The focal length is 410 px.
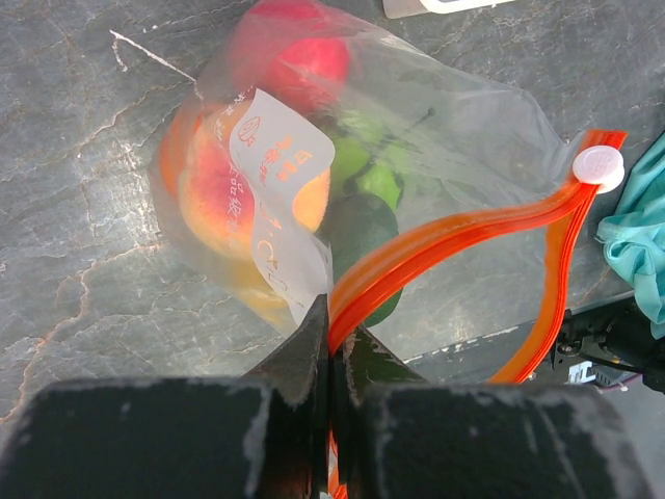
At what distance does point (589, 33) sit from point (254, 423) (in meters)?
0.47

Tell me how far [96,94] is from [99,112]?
0.01 metres

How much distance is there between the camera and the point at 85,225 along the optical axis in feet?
0.99

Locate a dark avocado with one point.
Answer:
(358, 224)

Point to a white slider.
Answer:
(597, 166)

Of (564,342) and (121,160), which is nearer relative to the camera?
(121,160)

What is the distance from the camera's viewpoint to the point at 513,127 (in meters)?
0.38

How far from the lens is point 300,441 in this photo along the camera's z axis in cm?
5.0

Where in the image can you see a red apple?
[286,57]

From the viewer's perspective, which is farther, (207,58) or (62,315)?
(62,315)

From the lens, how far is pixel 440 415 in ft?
0.10

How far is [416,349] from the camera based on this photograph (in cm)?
43.8

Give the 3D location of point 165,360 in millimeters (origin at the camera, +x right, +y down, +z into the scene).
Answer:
(-153, 98, 356)

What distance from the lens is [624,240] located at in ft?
1.43

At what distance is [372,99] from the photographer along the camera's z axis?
0.33 m

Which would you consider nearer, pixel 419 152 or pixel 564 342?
pixel 419 152

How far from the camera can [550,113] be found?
0.39m

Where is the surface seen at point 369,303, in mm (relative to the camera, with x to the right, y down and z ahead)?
(8, 15, 111)

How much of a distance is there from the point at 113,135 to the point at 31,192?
0.229ft

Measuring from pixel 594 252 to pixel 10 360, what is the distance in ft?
1.92
